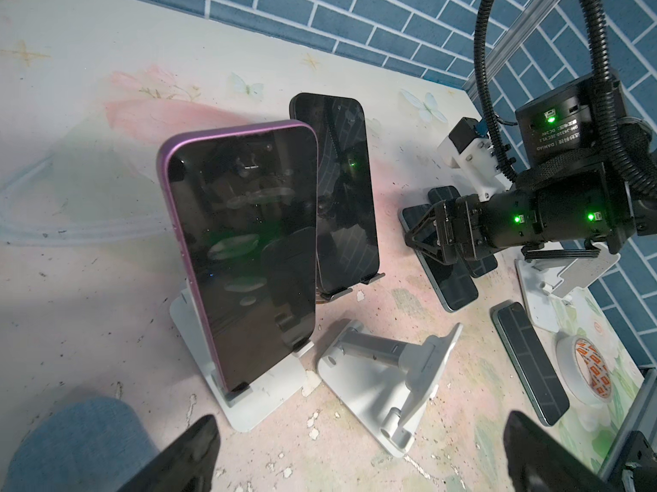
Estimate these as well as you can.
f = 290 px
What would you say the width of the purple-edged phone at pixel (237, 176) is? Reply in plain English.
Something like 6.9 centimetres.

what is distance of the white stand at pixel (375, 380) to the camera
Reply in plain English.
The camera is 28.4 centimetres from the white stand at pixel (375, 380).

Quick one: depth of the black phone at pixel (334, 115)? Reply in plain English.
The depth is 23.4 centimetres.

